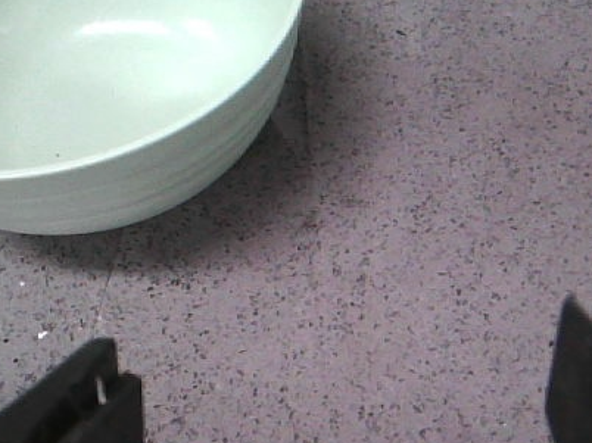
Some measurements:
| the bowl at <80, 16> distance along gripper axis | 11.0 inches. |
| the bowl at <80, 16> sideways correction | Left by 5.1 inches. |
